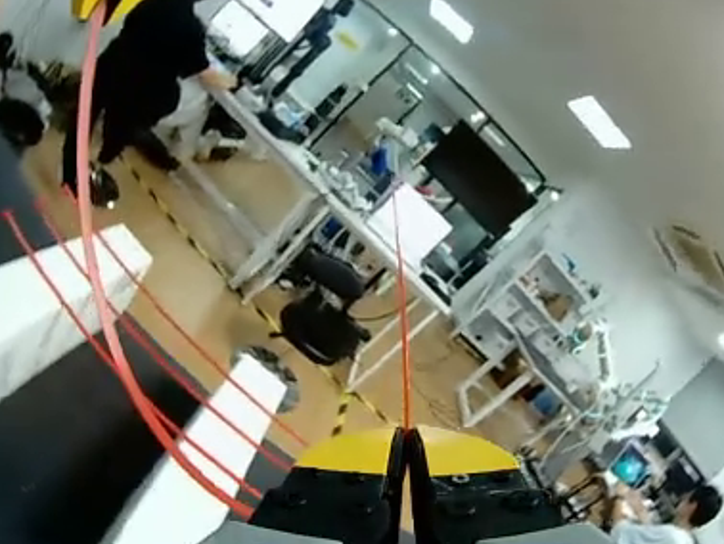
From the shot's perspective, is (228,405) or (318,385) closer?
(228,405)

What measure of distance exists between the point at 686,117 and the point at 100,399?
9.620 ft

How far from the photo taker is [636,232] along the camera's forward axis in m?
4.18

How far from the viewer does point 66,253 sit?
1.032 feet

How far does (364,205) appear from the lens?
1.91 meters

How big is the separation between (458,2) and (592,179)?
2.61 meters

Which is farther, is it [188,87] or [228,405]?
[188,87]

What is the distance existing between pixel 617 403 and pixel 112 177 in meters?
3.51

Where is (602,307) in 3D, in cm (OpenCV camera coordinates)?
(297.2, 47.8, 438.9)

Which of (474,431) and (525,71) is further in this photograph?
(525,71)

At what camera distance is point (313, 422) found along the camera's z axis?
180.2 centimetres

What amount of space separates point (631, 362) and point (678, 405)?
1197mm

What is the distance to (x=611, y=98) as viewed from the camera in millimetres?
2521

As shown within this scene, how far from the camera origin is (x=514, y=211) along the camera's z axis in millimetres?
2082

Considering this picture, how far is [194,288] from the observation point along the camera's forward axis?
1859mm

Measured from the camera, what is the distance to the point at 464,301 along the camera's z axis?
4.89 metres

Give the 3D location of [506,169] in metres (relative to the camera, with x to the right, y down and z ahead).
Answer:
(0.762, -0.544, 2.001)

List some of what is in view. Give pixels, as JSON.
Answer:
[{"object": "tape", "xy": [405, 332]}]
